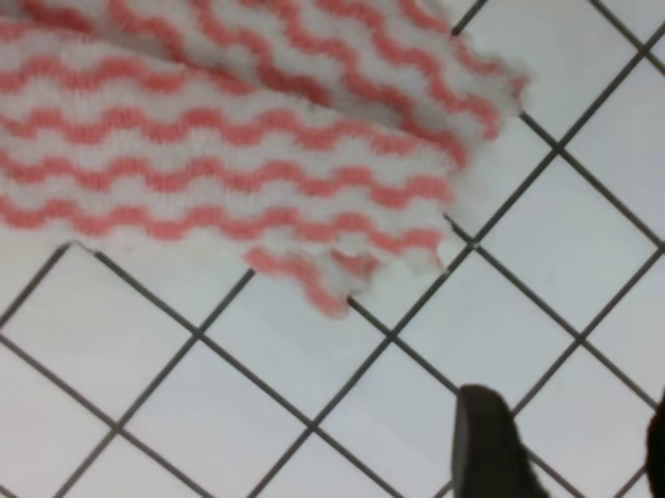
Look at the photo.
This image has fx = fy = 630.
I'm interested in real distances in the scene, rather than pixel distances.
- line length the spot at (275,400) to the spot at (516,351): 0.081 metres
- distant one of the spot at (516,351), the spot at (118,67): the spot at (516,351)
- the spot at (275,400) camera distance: 0.206 metres
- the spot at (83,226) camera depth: 0.191 metres
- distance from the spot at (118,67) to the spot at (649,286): 0.179 metres
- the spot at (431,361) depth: 0.208 metres
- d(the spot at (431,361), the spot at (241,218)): 0.078 metres
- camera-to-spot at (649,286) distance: 0.210 metres
